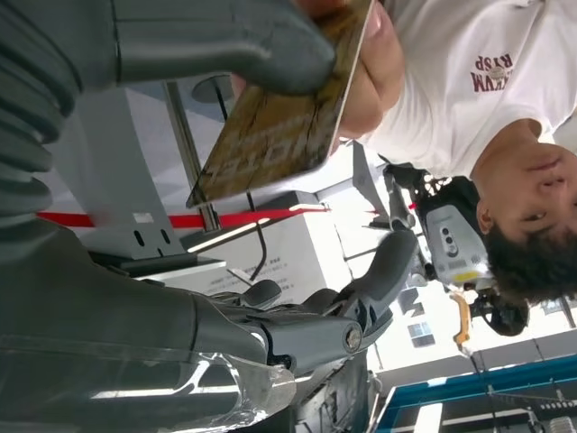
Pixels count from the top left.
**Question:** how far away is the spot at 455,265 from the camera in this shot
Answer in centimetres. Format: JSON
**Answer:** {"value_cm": 168.2}

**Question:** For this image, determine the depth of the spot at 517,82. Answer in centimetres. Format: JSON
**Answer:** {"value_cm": 66.2}

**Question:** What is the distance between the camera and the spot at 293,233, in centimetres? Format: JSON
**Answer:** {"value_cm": 498.5}

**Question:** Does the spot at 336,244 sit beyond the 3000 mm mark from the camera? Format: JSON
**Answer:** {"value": true}

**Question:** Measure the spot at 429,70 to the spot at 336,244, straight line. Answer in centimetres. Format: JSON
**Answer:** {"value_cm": 492.5}

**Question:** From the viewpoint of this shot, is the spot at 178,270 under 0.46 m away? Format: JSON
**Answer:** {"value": false}

